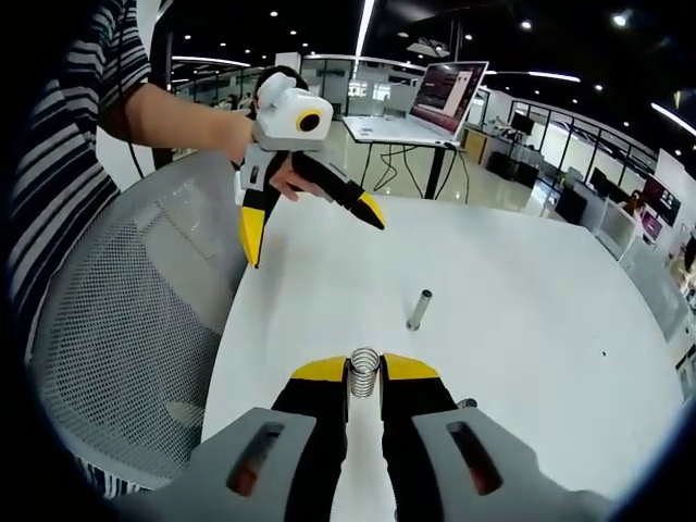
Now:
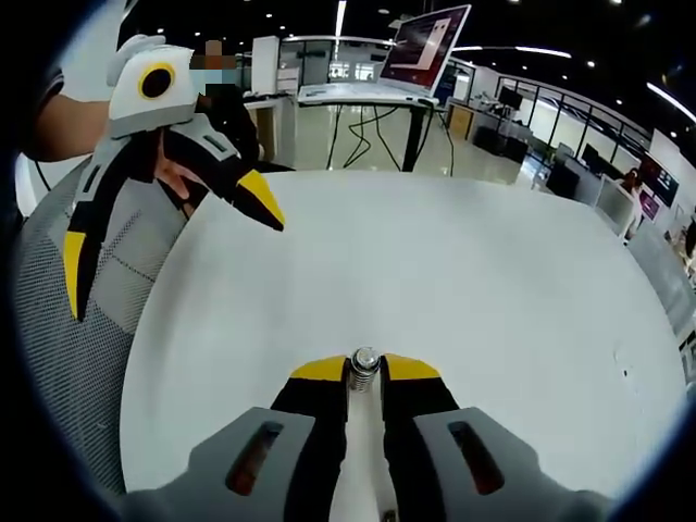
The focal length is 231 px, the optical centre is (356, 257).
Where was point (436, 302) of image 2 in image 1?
[457, 287]
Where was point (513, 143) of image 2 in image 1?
[525, 168]
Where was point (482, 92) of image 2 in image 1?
[495, 117]
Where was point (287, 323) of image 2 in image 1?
[367, 294]
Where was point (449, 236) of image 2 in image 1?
[464, 248]
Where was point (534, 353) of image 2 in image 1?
[523, 324]
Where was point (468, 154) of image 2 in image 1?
[481, 179]
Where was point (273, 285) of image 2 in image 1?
[353, 271]
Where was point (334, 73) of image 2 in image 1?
[352, 92]
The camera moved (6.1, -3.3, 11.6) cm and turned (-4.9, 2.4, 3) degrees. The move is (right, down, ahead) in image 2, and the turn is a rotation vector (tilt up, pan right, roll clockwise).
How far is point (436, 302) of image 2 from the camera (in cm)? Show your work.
Match in image 1: (457, 287)
Lens distortion: too large to triangulate
Depth by eye ≈ 20.5 cm
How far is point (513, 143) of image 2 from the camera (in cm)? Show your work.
Match in image 1: (525, 168)
Lens distortion: too large to triangulate
Depth by eye ≈ 349.2 cm
